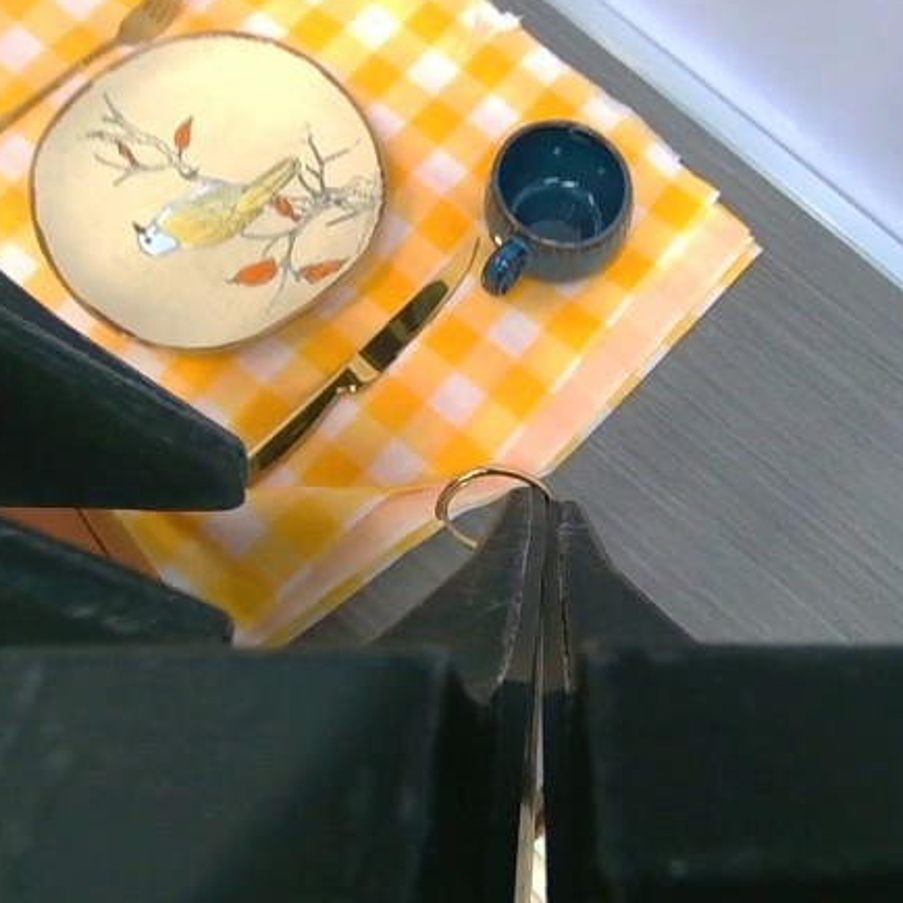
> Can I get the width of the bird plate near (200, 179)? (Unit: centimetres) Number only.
19.8
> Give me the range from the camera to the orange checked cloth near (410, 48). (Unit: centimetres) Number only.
52.1
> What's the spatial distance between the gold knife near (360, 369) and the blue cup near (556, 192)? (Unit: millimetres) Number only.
161
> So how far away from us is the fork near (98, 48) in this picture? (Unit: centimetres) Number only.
50.3
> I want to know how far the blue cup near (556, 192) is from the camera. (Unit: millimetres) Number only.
502
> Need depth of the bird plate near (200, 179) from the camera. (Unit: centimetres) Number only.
48.4
